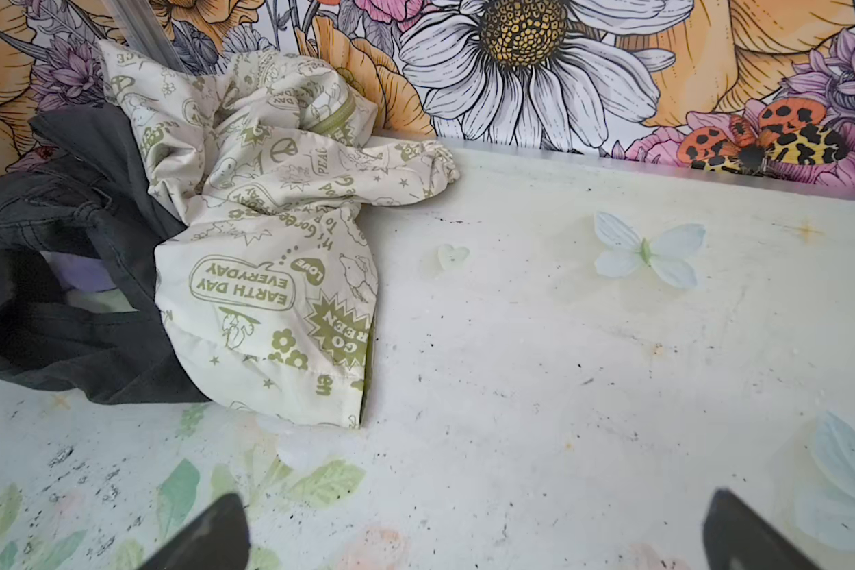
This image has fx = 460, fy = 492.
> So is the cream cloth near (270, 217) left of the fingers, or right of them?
left
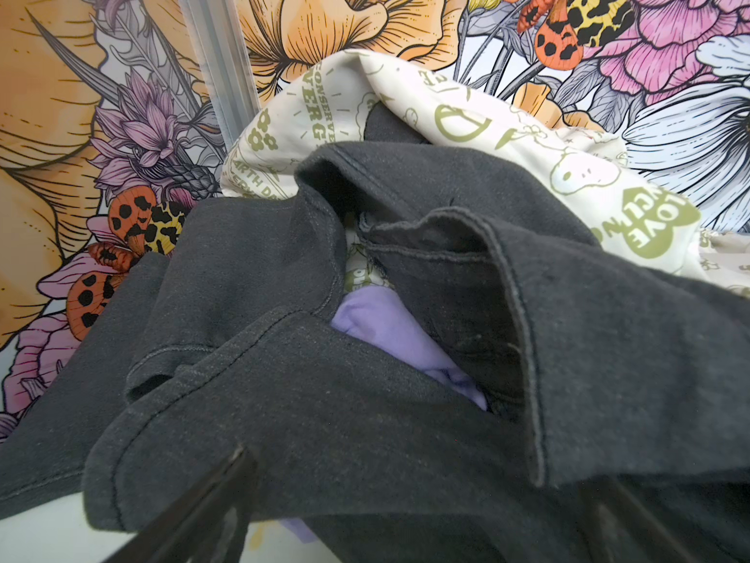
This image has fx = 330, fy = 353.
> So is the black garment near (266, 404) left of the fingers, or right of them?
left
